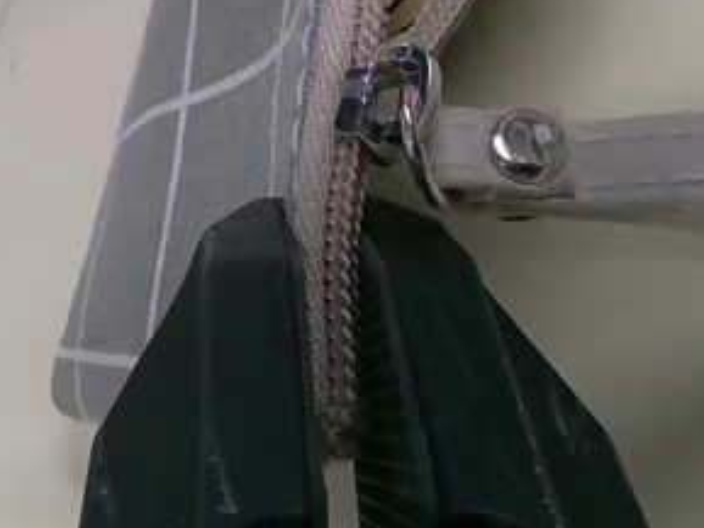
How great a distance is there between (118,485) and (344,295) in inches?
1.04

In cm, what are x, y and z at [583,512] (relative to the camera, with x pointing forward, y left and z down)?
(6.7, -1.5, 1.6)

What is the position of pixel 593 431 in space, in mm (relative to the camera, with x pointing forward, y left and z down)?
(71, -16, 11)

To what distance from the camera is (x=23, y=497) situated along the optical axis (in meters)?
0.190

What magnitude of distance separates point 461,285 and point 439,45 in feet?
0.123

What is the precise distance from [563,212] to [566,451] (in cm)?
2.6

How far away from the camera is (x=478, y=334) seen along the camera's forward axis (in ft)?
0.243

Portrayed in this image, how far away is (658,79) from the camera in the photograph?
0.403 ft

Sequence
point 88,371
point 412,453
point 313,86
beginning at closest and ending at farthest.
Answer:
1. point 412,453
2. point 313,86
3. point 88,371

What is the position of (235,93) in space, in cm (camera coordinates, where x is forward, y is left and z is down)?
(12.3, 1.5, -2.2)

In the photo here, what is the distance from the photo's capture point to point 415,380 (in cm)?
7.1

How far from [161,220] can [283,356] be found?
0.242 ft

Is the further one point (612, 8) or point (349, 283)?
point (612, 8)

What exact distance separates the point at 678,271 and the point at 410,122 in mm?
43

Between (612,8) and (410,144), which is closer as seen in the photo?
(410,144)

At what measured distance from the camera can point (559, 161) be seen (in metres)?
0.083

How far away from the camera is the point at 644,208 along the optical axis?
0.278 feet

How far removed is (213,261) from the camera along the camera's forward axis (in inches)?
3.07

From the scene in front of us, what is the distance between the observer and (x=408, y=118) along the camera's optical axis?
0.085 meters

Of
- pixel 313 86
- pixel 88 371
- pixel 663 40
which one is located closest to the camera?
pixel 313 86

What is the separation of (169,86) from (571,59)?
61 mm

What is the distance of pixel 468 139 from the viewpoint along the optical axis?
84 mm

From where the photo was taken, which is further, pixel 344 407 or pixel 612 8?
pixel 612 8
